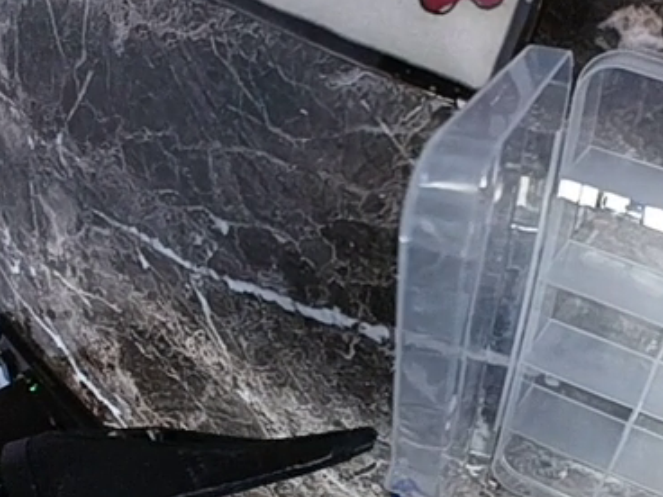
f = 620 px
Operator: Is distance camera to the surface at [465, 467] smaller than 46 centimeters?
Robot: yes
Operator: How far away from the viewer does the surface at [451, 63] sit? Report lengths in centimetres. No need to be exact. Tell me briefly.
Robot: Estimated at 14 centimeters.
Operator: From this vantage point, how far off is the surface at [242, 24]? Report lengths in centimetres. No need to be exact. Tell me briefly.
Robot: Close to 20 centimeters.
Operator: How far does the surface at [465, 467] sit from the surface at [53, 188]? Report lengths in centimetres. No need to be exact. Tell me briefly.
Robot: 27 centimeters
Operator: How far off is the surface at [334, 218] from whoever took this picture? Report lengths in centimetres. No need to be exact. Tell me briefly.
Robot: Depth: 20 centimeters.
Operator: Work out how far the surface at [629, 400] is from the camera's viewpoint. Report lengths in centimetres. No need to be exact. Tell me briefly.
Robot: Maybe 15 centimeters.
